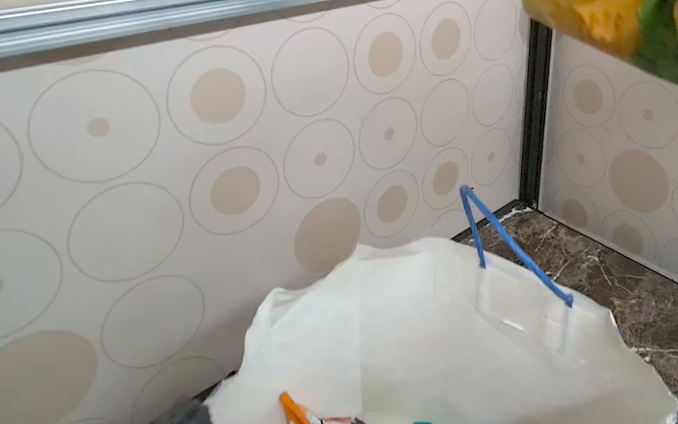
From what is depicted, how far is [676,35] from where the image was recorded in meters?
0.18

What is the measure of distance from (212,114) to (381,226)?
31.7cm

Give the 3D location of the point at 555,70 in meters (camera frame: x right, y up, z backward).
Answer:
(0.385, 0.235, -0.831)

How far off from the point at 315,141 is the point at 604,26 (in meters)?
0.49

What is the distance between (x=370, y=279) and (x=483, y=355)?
0.374ft

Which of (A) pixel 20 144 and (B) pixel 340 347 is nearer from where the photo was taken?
(B) pixel 340 347

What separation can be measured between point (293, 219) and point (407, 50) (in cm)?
26.6

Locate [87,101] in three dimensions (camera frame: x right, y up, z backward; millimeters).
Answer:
(-222, 100, -525)

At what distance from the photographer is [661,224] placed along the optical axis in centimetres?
75.3

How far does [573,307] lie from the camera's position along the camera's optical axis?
34.8cm

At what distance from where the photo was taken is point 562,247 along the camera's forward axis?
2.621 ft

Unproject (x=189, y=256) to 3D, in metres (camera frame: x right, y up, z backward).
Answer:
(-0.160, -0.042, -0.650)

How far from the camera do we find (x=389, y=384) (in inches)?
19.59

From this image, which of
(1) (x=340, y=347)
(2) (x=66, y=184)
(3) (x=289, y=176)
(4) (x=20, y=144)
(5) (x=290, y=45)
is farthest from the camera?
(3) (x=289, y=176)

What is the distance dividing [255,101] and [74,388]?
0.33m

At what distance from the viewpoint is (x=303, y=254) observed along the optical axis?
741 millimetres

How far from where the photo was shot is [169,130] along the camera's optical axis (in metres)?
0.57

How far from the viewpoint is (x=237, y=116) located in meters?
0.61

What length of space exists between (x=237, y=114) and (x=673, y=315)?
0.62m

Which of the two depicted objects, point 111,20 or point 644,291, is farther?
point 644,291

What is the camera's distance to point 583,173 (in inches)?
33.71

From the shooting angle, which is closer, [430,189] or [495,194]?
[430,189]

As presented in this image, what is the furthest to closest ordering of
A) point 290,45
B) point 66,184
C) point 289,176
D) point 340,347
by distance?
point 289,176 > point 290,45 > point 66,184 > point 340,347
